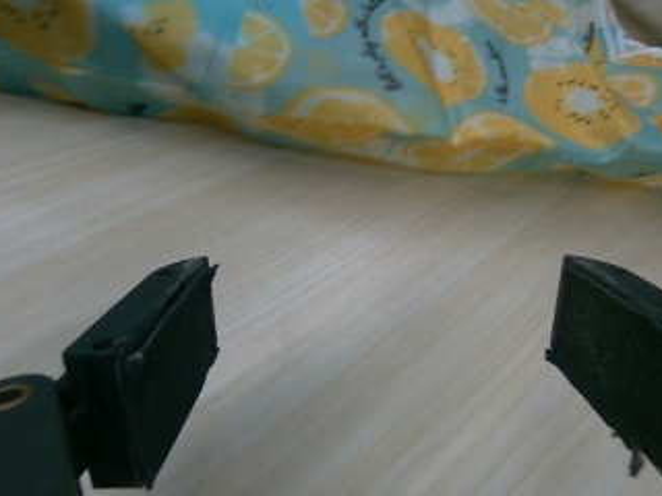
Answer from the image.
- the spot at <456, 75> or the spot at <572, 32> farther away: spot at <572, 32>
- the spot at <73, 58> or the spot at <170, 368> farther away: spot at <73, 58>
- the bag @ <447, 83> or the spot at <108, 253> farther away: bag @ <447, 83>
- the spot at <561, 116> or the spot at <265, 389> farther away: spot at <561, 116>
